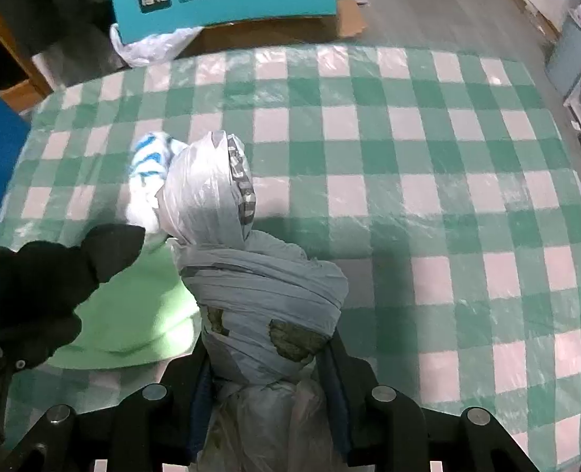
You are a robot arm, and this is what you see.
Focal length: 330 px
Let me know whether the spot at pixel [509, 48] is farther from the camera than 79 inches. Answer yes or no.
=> no
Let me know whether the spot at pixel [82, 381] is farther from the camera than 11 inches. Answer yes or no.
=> no
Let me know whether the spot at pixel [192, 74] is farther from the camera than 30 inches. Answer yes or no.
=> no
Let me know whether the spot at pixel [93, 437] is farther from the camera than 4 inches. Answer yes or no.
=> no
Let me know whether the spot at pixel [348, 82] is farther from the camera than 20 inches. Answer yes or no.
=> no
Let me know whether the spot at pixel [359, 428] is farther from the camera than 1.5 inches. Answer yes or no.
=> yes
